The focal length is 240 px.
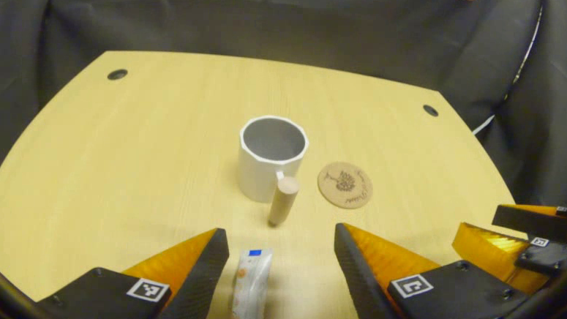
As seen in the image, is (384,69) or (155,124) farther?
(384,69)

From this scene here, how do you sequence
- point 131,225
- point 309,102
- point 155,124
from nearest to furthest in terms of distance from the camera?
1. point 131,225
2. point 155,124
3. point 309,102

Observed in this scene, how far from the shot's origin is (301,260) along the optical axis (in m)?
0.24

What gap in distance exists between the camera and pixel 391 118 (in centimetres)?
46.7

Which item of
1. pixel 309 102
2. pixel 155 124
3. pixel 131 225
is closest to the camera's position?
pixel 131 225

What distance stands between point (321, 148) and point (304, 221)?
0.14m

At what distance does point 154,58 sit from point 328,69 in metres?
0.46

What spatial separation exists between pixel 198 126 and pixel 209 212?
162 mm

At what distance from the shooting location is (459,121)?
54.0cm

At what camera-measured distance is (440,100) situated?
1.969 ft

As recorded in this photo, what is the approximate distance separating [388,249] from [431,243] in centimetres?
25.1

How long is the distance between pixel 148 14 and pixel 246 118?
48.1 centimetres

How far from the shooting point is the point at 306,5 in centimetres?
44.7

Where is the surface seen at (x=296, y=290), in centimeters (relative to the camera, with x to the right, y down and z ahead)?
(1.4, 16.2, 21.5)

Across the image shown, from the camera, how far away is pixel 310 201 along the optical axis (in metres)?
0.30

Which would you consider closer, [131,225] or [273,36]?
[131,225]

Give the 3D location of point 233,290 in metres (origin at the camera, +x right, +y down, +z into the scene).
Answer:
(-0.050, 0.158, 0.205)

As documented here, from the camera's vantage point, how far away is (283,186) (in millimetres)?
202

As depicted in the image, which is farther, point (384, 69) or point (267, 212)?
point (384, 69)

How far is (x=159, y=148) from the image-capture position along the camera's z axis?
30.0 centimetres

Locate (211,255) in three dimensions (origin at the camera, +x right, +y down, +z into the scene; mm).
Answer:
(-39, 62, 116)

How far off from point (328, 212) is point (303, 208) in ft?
0.11

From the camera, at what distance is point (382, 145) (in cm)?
40.0
